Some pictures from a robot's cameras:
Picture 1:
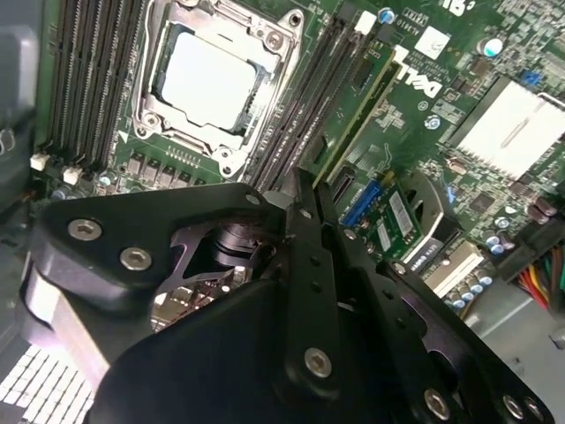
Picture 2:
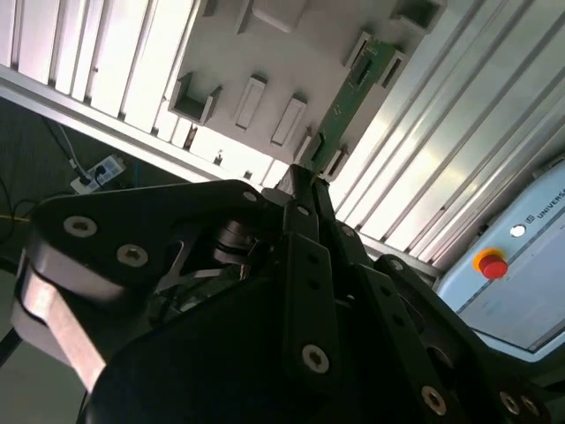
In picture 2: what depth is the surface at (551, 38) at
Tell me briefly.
Close to 33.9 centimetres.
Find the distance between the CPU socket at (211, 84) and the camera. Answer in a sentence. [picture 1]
I'd say 18.6 centimetres.
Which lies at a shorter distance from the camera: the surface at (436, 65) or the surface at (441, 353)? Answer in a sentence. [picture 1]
I'd say the surface at (441, 353).
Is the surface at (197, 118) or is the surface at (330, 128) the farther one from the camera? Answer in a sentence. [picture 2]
I think the surface at (197, 118).
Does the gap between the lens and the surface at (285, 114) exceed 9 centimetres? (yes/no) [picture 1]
yes
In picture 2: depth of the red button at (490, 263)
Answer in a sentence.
The depth is 40.9 centimetres.
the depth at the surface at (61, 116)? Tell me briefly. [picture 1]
Looks like 20.6 centimetres.
